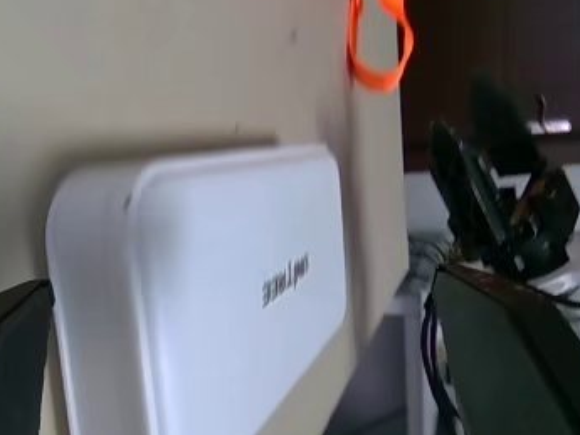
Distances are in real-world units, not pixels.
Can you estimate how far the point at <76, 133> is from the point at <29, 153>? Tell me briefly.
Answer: 0.8in
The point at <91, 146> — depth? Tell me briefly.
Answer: The point at <91, 146> sits about 6.5in away.
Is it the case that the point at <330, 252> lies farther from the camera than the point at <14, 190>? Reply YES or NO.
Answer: YES.
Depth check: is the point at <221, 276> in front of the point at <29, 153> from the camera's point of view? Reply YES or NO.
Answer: NO.
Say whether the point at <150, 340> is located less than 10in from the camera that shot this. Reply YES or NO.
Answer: YES.
